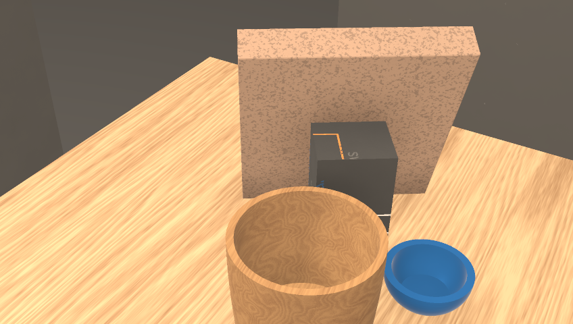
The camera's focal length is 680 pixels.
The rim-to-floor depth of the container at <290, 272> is 0.073 m.
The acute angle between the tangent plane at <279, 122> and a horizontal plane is 69°.
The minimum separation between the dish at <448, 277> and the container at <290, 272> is 0.014 m.
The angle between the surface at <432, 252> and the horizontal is 81°.
